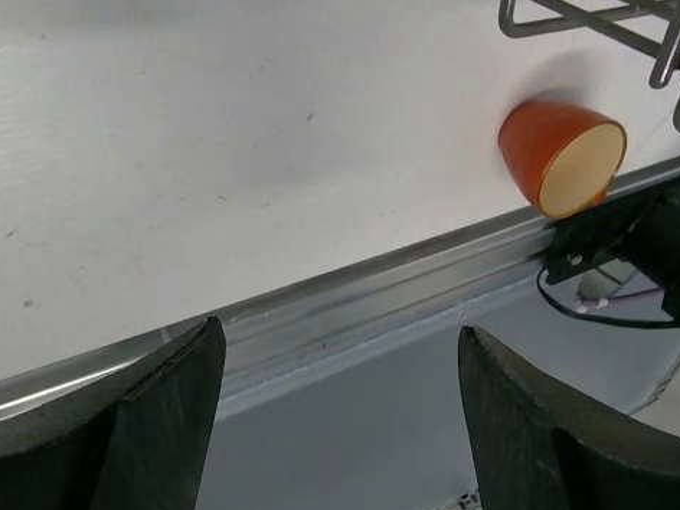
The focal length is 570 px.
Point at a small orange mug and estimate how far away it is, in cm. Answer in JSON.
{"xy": [564, 151], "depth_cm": 30.1}
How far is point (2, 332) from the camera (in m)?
0.271
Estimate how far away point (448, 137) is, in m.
0.331
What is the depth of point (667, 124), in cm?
43.6
